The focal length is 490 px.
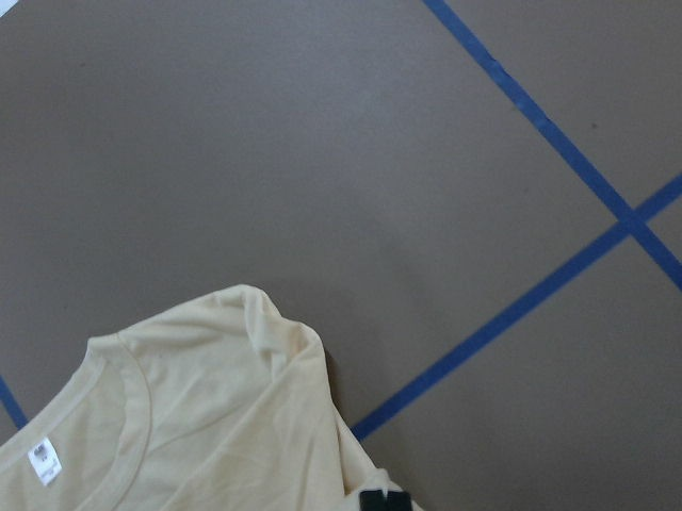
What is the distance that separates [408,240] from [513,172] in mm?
75

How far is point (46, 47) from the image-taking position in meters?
0.366

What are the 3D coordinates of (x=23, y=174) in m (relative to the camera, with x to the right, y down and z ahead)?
(-0.233, -0.058, 0.359)

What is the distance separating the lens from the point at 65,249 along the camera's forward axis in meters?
0.348

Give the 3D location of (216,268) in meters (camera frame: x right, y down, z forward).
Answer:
(-0.083, 0.010, 0.326)

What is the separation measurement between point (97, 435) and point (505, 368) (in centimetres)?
26.9

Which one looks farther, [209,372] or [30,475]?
[30,475]

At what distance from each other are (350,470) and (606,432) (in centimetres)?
14.9

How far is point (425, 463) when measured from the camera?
29.5 centimetres

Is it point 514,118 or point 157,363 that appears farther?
point 157,363

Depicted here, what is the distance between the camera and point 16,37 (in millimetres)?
371

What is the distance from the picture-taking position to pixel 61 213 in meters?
0.351

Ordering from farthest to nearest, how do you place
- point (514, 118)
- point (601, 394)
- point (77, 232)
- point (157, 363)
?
point (77, 232) > point (157, 363) > point (514, 118) > point (601, 394)

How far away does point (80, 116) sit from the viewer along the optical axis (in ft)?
1.167

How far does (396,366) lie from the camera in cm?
30.3

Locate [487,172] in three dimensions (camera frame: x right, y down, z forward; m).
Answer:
(0.089, -0.050, 0.304)

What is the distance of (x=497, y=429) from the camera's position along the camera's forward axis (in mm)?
290

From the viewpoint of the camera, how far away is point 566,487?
0.281 meters

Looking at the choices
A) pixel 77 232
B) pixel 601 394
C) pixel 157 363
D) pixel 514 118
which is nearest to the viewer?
pixel 601 394

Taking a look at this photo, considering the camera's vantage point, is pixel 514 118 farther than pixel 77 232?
No

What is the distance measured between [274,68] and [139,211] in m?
0.135

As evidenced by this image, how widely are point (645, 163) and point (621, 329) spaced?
99 mm

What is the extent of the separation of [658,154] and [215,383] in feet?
0.987
